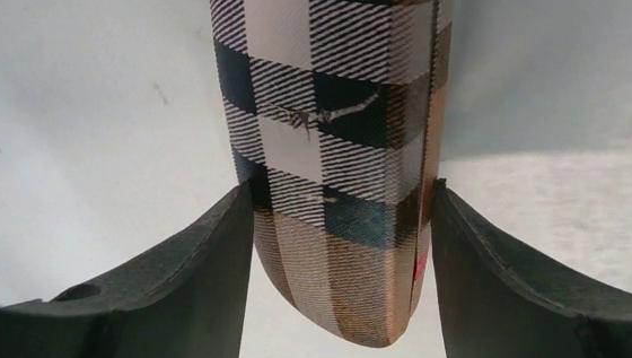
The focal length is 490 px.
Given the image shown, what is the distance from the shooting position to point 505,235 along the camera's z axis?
0.342 feet

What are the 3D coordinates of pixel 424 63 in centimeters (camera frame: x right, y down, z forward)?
(2.4, -2.5, 10.3)

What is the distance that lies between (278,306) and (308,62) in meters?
0.177

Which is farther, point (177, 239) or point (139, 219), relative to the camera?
point (139, 219)

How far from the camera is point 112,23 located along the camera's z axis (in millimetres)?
188

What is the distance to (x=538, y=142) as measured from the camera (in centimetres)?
13.9

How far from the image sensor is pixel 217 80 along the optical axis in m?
0.181

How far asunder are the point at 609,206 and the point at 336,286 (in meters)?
0.086

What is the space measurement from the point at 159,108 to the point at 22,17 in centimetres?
7.2

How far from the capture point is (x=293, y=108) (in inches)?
4.67

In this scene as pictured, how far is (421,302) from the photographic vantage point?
0.677 ft

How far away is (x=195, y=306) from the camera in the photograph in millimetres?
89

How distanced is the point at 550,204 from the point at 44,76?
22.0 cm

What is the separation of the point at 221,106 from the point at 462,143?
92 millimetres

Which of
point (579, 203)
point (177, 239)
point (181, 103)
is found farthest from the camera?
point (181, 103)

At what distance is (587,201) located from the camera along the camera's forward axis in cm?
14.3

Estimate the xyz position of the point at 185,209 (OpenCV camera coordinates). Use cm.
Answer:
(-6.3, 1.4, 24.2)

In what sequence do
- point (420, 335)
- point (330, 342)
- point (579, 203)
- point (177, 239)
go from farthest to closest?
1. point (330, 342)
2. point (420, 335)
3. point (579, 203)
4. point (177, 239)

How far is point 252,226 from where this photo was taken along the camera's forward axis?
14.1 centimetres

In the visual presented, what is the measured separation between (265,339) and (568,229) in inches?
7.40

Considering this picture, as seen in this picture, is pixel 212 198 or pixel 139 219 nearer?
pixel 212 198

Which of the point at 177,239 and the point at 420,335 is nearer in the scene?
the point at 177,239

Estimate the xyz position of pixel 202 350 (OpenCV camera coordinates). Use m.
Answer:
(-0.021, 0.032, 0.095)
